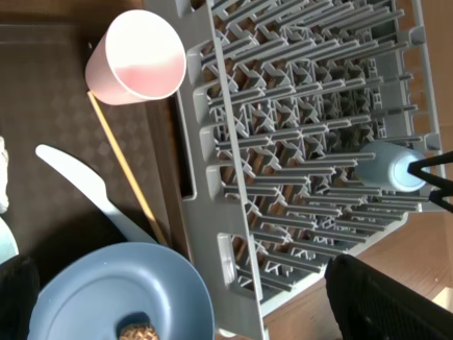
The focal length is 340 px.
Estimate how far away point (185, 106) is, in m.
0.352
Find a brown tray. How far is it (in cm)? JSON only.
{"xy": [30, 57], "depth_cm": 30.6}
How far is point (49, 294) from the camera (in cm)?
27.2
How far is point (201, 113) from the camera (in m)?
0.343
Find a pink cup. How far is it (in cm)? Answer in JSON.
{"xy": [136, 65], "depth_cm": 32.7}
